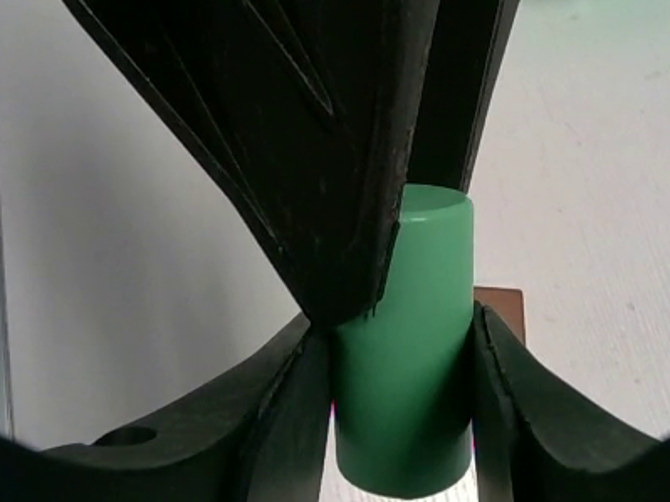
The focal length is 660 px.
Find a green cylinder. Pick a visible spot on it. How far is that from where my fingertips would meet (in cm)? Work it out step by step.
Where the fingertips would meet: pixel (404, 320), depth ~ 14.9 cm
Green cylinder: pixel (403, 439), depth ~ 12.8 cm
Forward = object depth - fingertip depth = 12.8 - 14.9 = -2.1 cm
Right of the fingertips ~ 0.1 cm
Down from the fingertips ~ 2.1 cm
Straight-line distance = sqrt(forward**2 + right**2 + down**2) = sqrt((-2.1)**2 + 0.1**2 + 2.1**2) = 3.0 cm
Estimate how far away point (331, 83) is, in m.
0.100
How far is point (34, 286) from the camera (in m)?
0.302
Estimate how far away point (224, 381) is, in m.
0.098
